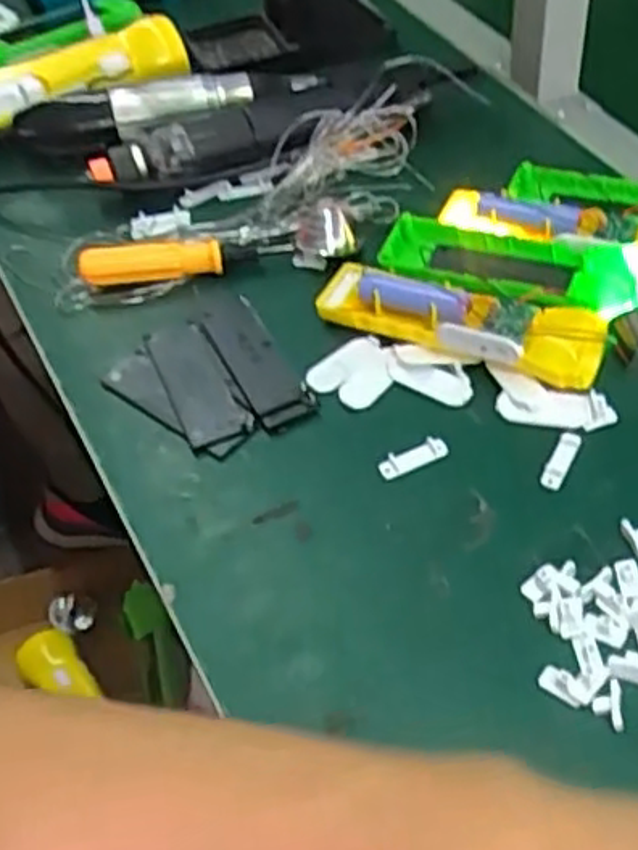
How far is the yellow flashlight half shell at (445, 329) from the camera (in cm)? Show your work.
Edge pixels: (315, 298), (603, 355)
Physical span ~ 16.6 cm
Apparent span = sqrt((603 - 315)**2 + (355 - 298)**2) = 294 px
Focal length ~ 930 px
Distance = focal length * physical span / apparent span = 930 * 16.6 / 294 = 52.5 cm
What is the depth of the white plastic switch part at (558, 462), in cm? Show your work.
Edge pixels: (575, 433), (546, 489)
Physical span ~ 3.3 cm
Apparent span = sqrt((575 - 546)**2 + (489 - 433)**2) = 63 px
Distance = focal length * physical span / apparent span = 930 * 3.3 / 63 = 48.7 cm
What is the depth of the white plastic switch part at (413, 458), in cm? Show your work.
Edge pixels: (379, 473), (446, 443)
Physical span ~ 3.8 cm
Apparent span = sqrt((446 - 379)**2 + (473 - 443)**2) = 73 px
Distance = focal length * physical span / apparent span = 930 * 3.8 / 73 = 48.4 cm
